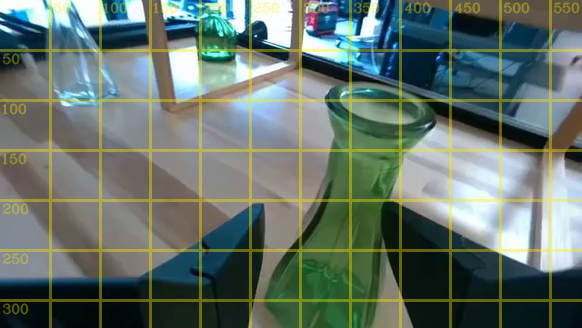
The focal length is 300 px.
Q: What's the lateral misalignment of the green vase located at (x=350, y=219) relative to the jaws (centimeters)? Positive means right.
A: 1
